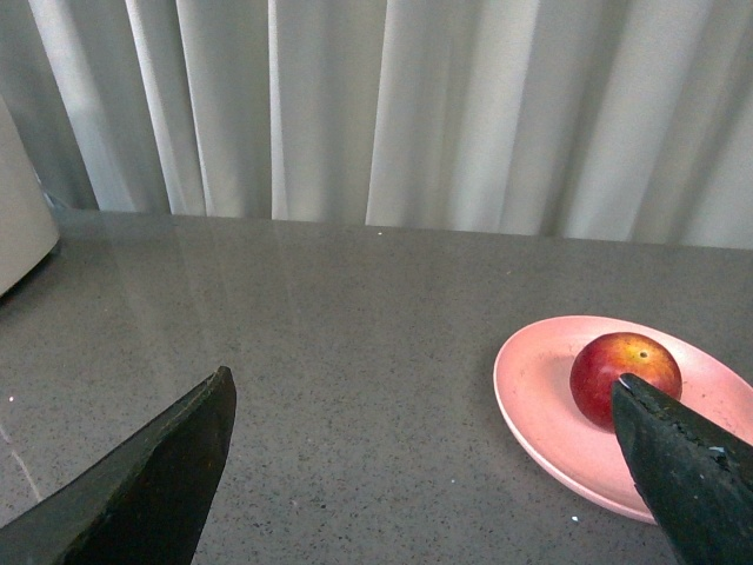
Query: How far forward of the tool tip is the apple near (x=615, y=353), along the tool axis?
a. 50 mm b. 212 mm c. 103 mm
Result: b. 212 mm
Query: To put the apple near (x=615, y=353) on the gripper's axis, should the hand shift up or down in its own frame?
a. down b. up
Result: a. down
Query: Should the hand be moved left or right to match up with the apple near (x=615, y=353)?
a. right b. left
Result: a. right
